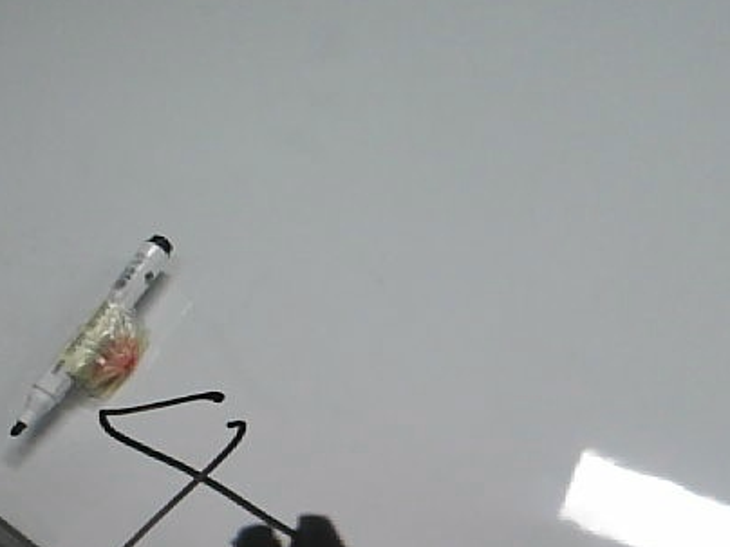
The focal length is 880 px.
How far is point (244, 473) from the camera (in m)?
0.410
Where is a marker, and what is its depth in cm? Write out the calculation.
Pixel: (98, 358)
Edge pixels: (80, 330), (133, 371)
Size in pixels = √((133 - 80)² + (371 - 330)²) = 67 px
Real size ≈ 3.5 cm
Depth = focal length × real size / size in pixels = 880 × 3.5 / 67 = 46.0 cm
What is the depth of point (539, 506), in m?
0.368
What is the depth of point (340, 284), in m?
0.459
